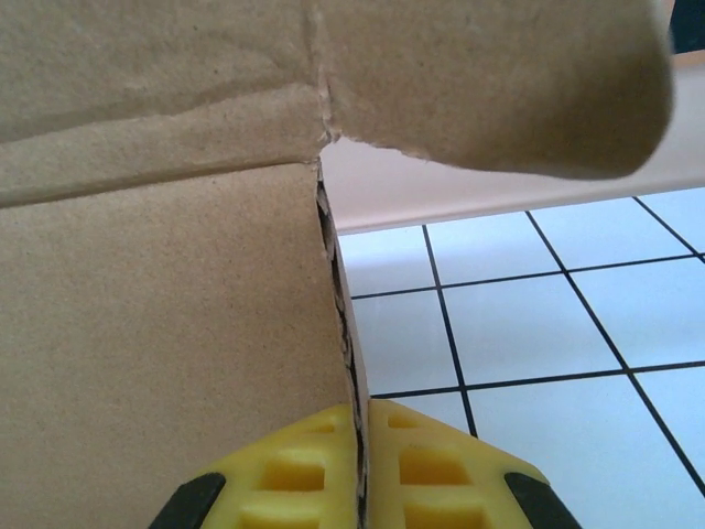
Is it more than 20 cm from the camera to the point at x=467, y=371?

yes

Estimate the distance between the camera and the point at x=491, y=235.

approx. 39.8 cm

Could you work out the distance between the point at x=491, y=235 and the point at x=282, y=164?

approx. 34.7 cm

Guess how far the point at x=282, y=164 is from the lens.

approx. 8.1 cm

camera to the point at x=685, y=135 distance pls

approx. 41.4 cm

Hey, which is nearer the camera, the point at x=404, y=284 or the point at x=415, y=162?

the point at x=404, y=284

